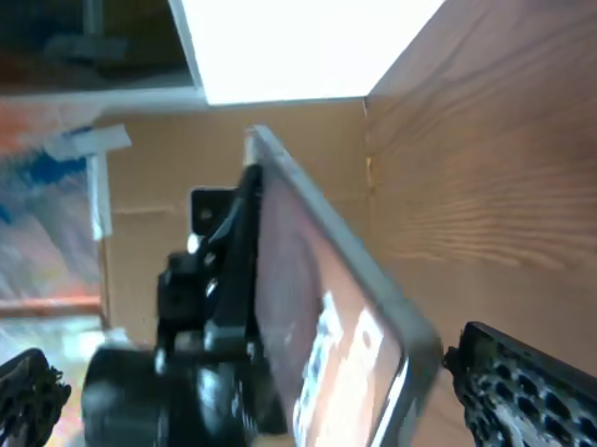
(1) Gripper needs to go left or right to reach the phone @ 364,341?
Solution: Should be right.
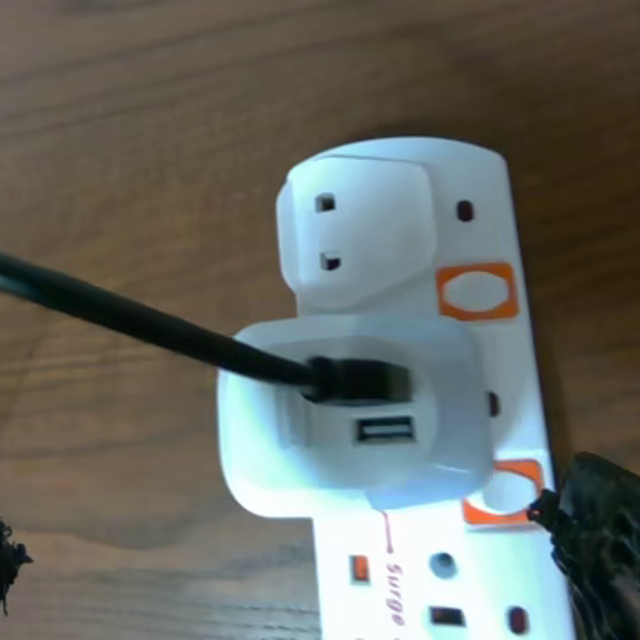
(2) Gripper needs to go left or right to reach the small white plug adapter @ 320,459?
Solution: Should be right.
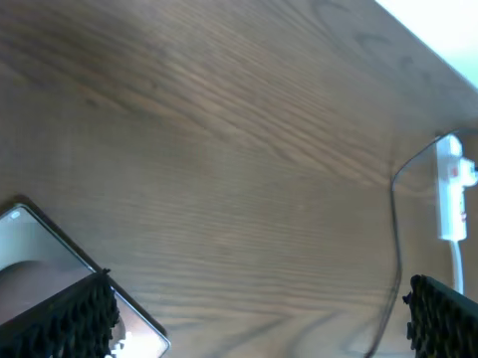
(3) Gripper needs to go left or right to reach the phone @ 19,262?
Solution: Should be left.
